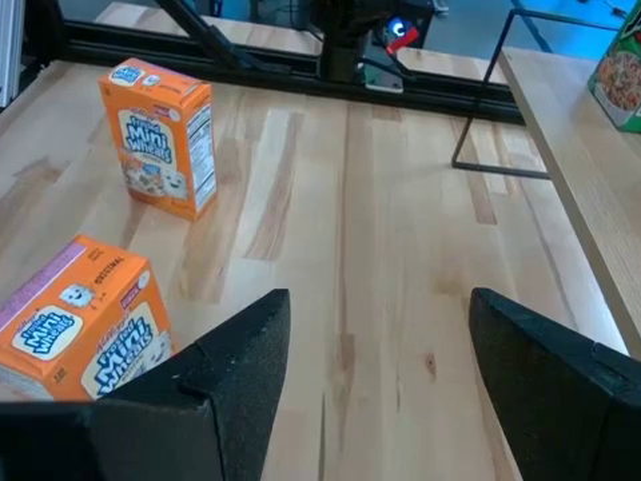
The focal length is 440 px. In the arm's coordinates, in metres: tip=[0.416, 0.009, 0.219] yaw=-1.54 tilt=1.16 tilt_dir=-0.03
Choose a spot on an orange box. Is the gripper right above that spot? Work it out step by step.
Orange box: at (75, 336)
Going straight down, the gripper lands: below the picture
Error right in the picture ≈ -0.123 m
Error up in the picture ≈ 0.042 m
Picture right, in the arm's axes = (cos(yaw), sin(yaw)) = (cos(-1.54), sin(-1.54)) = (0.031, -1.000)
Picture up, in the arm's axes = (-sin(yaw), cos(yaw)) = (1.000, 0.031)
Move = error right × picture right + error up × picture up = -0.123 × (0.031, -1.000) + 0.042 × (1.000, 0.031) = (0.038, 0.124) m
Target = tip + move = (0.416, 0.009) + (0.038, 0.124) = (0.454, 0.133) m
Length of the move = √(0.038² + 0.124²) = 0.130 m
Lined up (within 0.02 m)? 0.130 ≥ 0.02, so no
